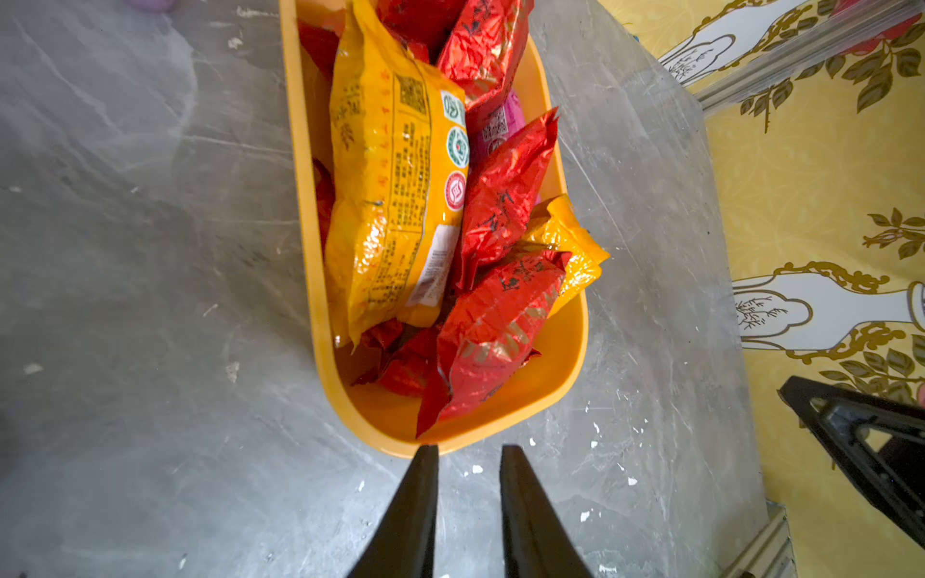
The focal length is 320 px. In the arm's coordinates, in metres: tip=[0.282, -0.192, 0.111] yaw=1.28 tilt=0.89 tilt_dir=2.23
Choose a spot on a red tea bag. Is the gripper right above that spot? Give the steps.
Red tea bag: at (506, 181)
Spot straight below the gripper: (403, 435)
Error right in the picture ≈ 0.037 m
Error up in the picture ≈ 0.104 m
Picture right, in the arm's axes = (cos(yaw), sin(yaw)) = (cos(1.28), sin(1.28)) = (0.287, 0.958)
Picture up, in the arm's axes = (-sin(yaw), cos(yaw)) = (-0.958, 0.287)
Move = error right × picture right + error up × picture up = 0.037 × (0.287, 0.958) + 0.104 × (-0.958, 0.287) = (-0.089, 0.065) m
New position = tip + move = (0.282, -0.192) + (-0.089, 0.065) = (0.193, -0.127) m
Distance to move = √((-0.089)² + 0.065²) = 0.110 m
Lined up (within 0.02 m)? 0.110 ≥ 0.02, so no
